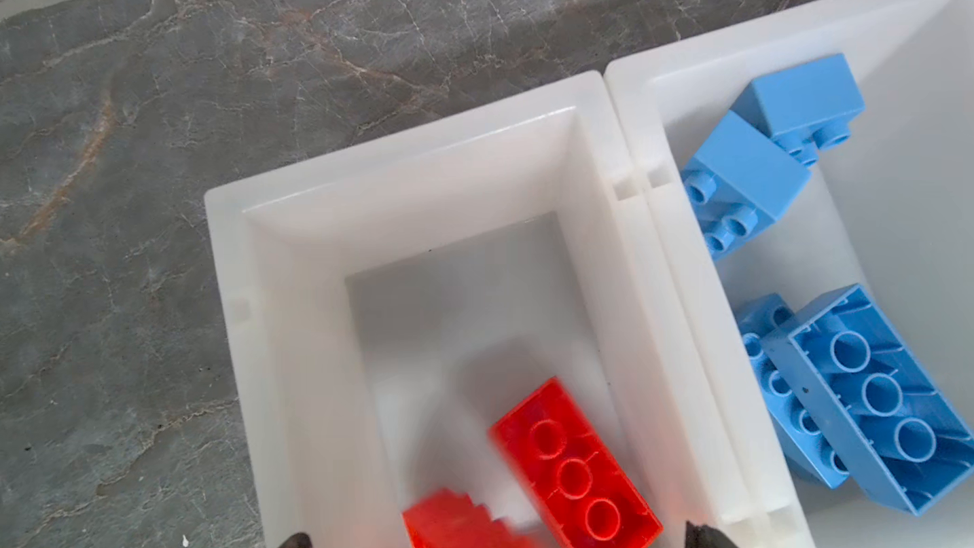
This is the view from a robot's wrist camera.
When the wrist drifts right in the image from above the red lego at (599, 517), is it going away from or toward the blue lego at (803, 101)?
toward
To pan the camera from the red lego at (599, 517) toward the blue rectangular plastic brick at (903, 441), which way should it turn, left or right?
right
